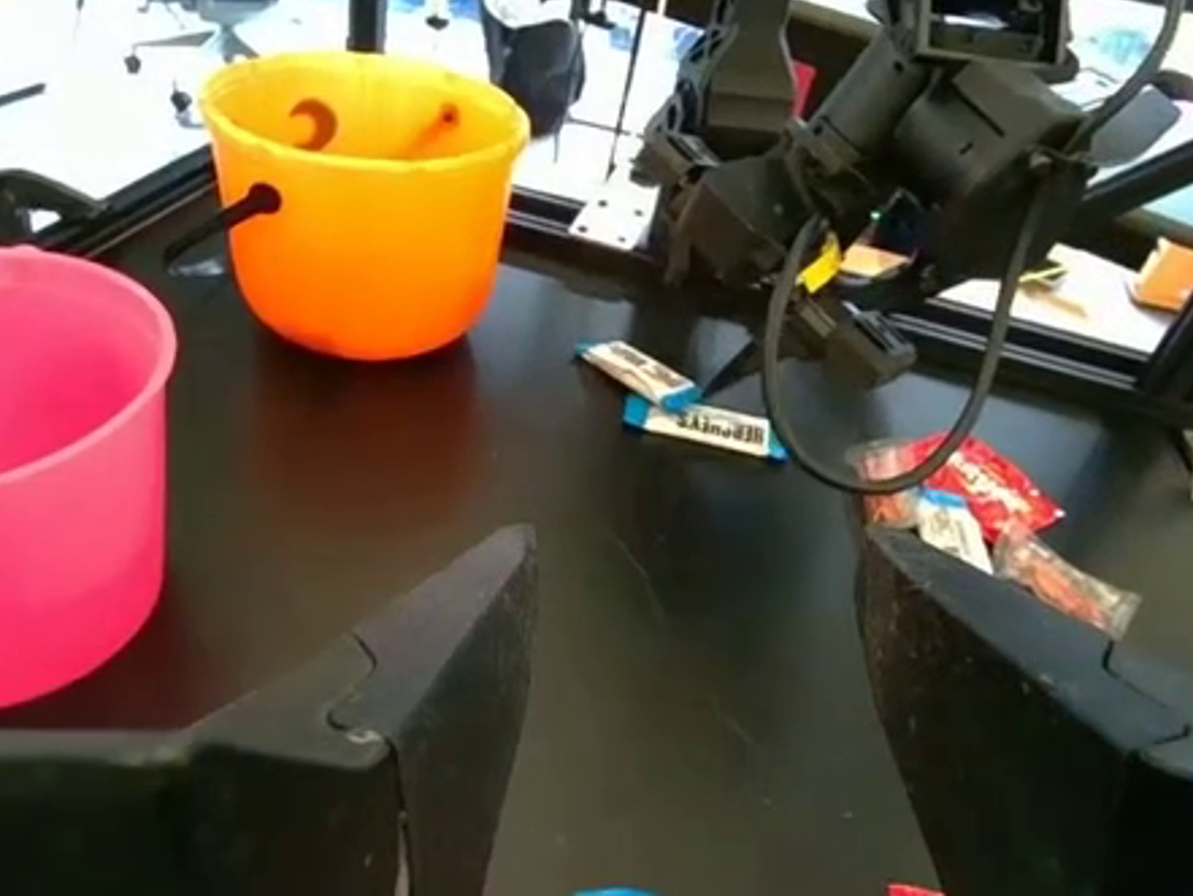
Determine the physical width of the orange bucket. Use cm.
Close to 14.8 cm.
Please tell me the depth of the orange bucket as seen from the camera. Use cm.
The orange bucket sits about 42.9 cm away.
